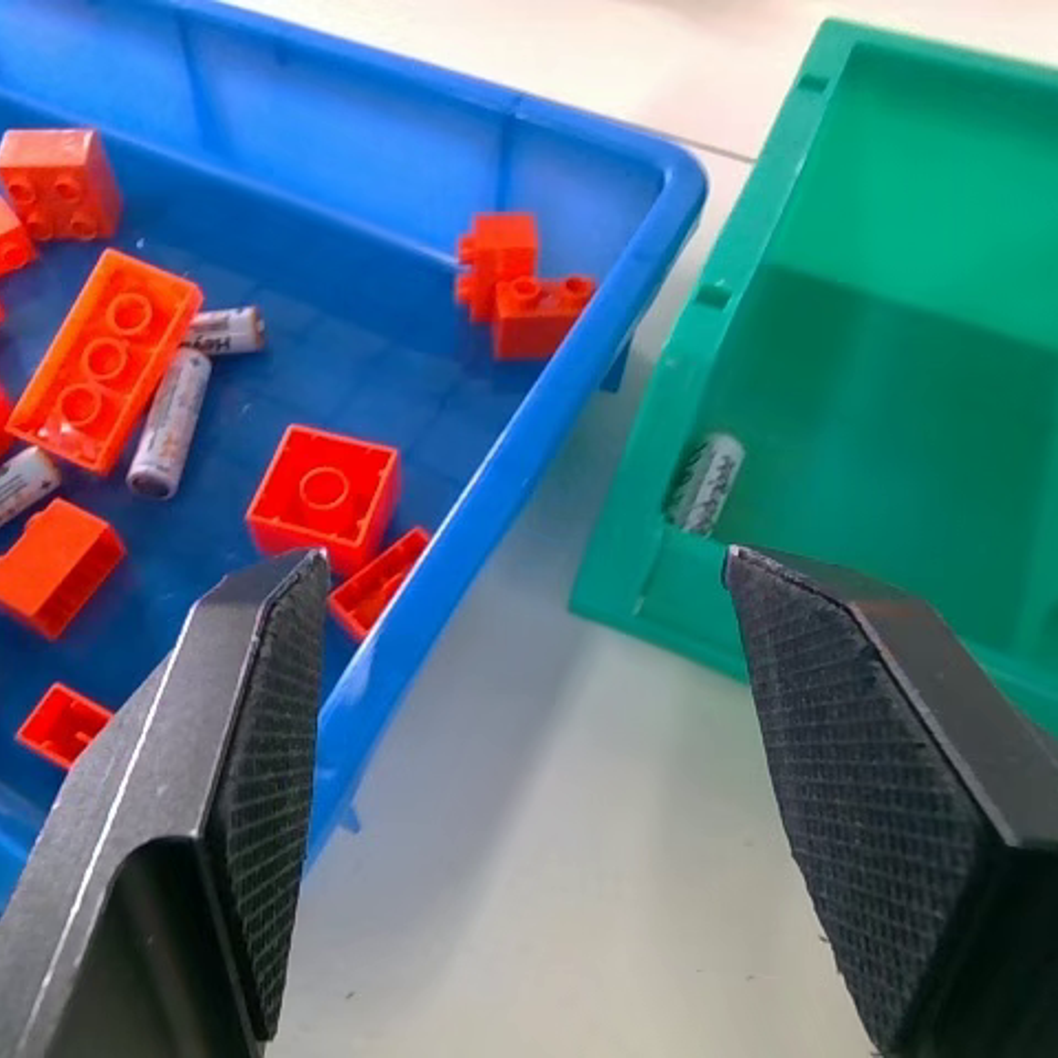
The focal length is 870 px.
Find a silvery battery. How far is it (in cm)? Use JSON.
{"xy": [225, 331], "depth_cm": 25.6}
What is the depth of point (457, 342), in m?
0.261
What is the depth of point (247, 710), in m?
0.067
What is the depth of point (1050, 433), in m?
0.244
